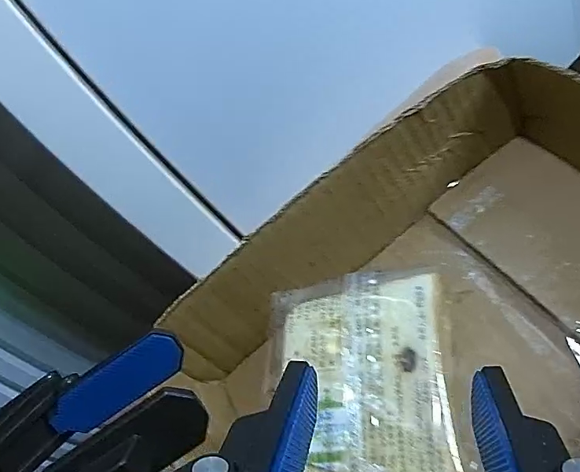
Along the camera's viewing axis, the point at [120, 290] is eighteen inches out.
The point at [541, 313] has a depth from the camera of eight inches.
The z-distance from the camera to the point at [57, 180] is fifteen inches.
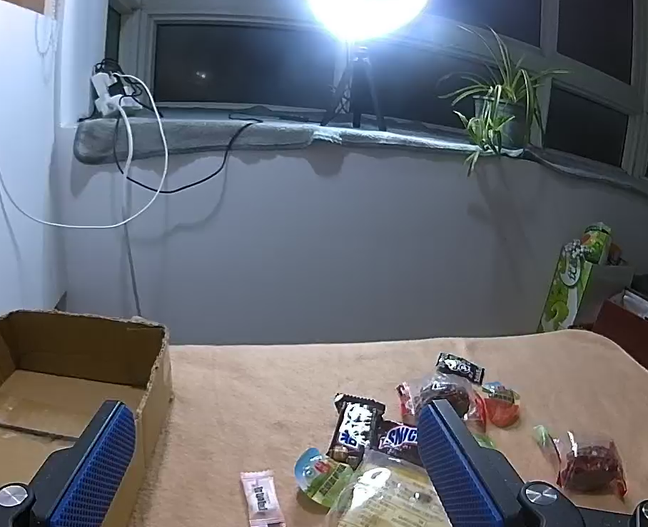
Along the camera's viewing axis, the point at [133, 272] is thirty inches out.
The point at [392, 17] has a depth from the camera of thirty inches.
The z-distance from the camera to the point at [459, 401] is thirteen inches.
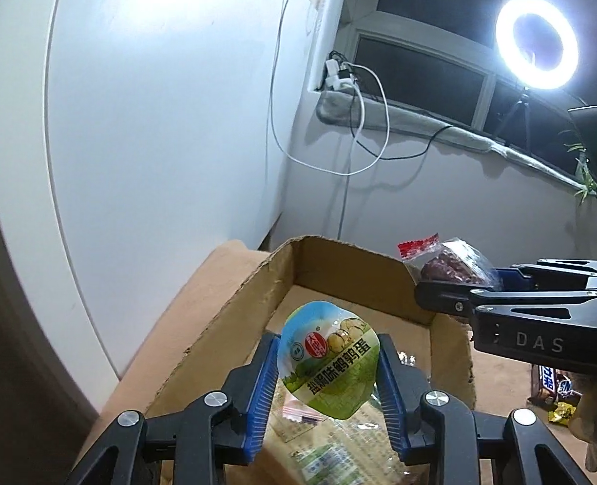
Along the camera's viewing axis, the point at [545, 242] is twenty-five inches out.
The point at [547, 155] has a depth from the camera of forty-four inches.
The z-distance from the camera to the point at [146, 55] is six inches.
